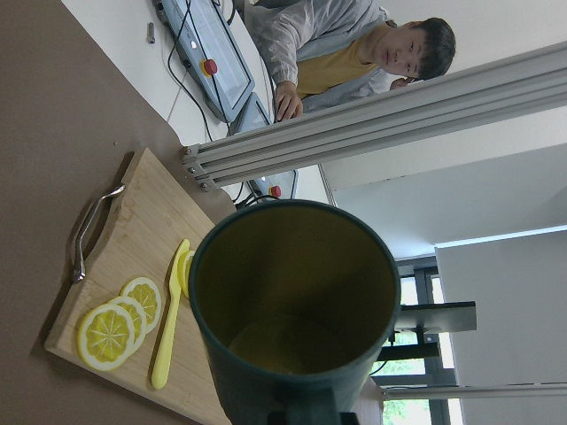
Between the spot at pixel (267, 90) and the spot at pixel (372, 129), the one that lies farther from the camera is the spot at pixel (267, 90).
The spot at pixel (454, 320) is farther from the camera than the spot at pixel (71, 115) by 673 millimeters.
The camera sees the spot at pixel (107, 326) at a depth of 371 millimeters.
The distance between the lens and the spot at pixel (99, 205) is 413 millimeters.
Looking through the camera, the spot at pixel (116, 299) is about 387 millimeters away.
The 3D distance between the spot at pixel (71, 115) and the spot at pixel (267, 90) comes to 880 millimeters.
